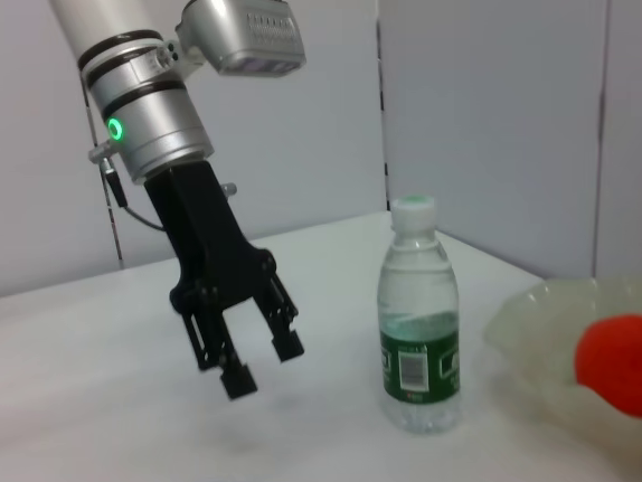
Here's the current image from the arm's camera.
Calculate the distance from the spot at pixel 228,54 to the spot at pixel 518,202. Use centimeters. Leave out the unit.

47.0

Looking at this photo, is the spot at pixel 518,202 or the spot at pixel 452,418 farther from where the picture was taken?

spot at pixel 518,202

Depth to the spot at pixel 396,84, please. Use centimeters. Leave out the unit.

94.6

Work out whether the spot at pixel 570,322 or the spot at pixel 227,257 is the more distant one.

spot at pixel 570,322

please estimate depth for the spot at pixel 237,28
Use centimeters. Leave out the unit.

40.7

